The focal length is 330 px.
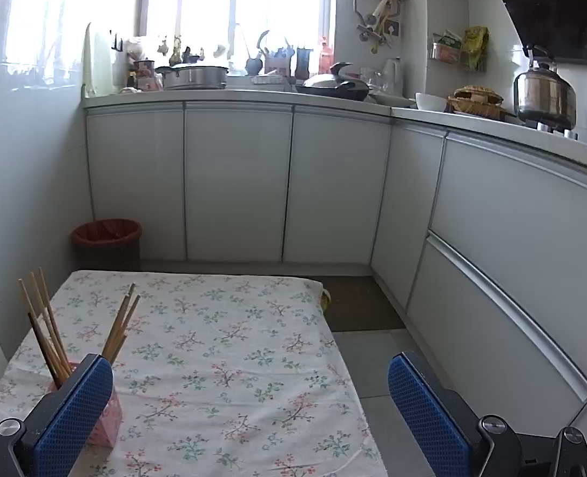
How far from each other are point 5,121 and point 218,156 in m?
0.758

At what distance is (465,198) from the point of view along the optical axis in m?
0.819

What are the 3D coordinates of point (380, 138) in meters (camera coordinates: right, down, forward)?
(0.352, -0.399, 1.258)

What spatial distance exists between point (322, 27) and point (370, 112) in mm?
789

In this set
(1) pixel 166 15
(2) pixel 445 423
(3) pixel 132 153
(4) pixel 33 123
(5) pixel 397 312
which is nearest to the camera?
(2) pixel 445 423

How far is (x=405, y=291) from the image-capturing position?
1150 millimetres

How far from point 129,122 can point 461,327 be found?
1283 mm

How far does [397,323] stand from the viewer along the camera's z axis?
1.216 metres

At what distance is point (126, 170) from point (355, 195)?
907 mm

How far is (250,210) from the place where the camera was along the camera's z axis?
128.9cm

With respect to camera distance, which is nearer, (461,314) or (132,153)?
(461,314)

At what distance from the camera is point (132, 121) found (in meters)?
1.077

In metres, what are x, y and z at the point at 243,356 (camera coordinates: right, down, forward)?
(-0.085, 0.205, 0.550)

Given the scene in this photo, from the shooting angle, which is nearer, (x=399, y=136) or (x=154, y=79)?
(x=399, y=136)

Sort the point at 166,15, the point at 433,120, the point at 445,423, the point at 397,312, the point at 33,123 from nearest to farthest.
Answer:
the point at 445,423, the point at 33,123, the point at 433,120, the point at 397,312, the point at 166,15

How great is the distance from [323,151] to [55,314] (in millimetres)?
1043

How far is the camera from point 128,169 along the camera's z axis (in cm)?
114.3

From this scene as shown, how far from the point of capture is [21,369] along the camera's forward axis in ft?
1.306

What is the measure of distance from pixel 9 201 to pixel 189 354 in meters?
0.626

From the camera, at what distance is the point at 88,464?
295mm

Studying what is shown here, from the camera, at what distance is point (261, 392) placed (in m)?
0.478

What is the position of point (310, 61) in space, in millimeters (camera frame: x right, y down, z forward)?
(116, -947, 1611)

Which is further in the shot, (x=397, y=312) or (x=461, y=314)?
(x=397, y=312)
